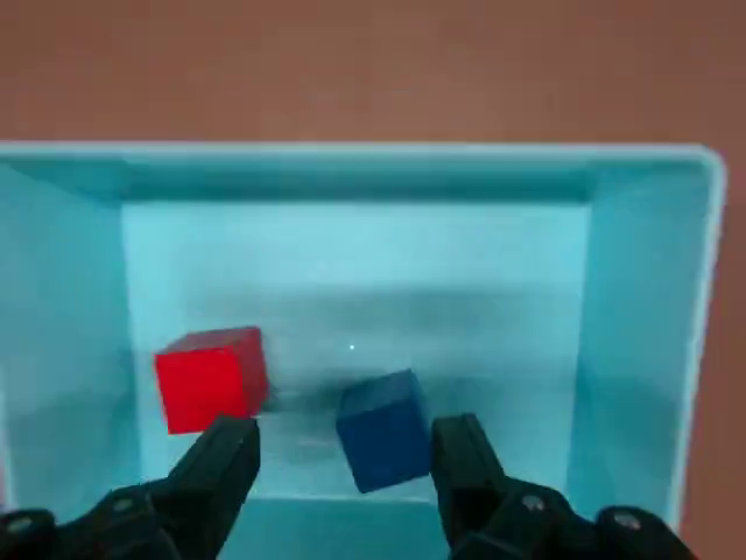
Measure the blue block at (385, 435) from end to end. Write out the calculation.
Real size ≈ 6.5 cm
Opposite edges: (370, 379), (398, 482)
Size in the image = √((398 - 370)² + (482 - 379)²) = 107 px
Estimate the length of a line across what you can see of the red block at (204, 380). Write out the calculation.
Real size ≈ 6.1 cm
Opposite edges: (159, 387), (264, 372)
Size in the image = √((264 - 159)² + (387 - 372)²) = 106 px
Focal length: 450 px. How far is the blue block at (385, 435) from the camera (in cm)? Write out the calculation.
Depth = focal length × real size / size in the image = 450 × 6.5 / 107 = 27.3 cm
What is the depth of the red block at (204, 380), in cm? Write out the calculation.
Depth = focal length × real size / size in the image = 450 × 6.1 / 106 = 25.9 cm
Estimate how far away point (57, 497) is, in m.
0.24
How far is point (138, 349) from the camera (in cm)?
30.1
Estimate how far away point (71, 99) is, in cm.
27.6
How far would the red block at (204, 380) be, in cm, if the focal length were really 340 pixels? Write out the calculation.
Depth = focal length × real size / size in the image = 340 × 6.1 / 106 = 19.6 cm
